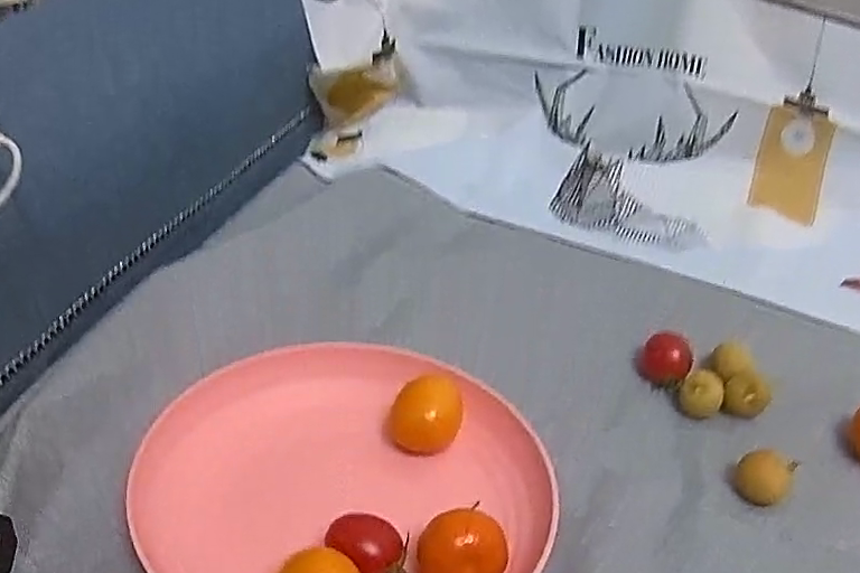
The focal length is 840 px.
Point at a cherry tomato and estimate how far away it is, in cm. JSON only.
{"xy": [459, 553], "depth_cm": 34.4}
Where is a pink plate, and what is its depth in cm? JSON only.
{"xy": [273, 447], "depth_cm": 42.0}
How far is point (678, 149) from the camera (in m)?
0.652
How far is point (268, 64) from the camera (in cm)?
59.8
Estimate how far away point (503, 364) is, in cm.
49.1
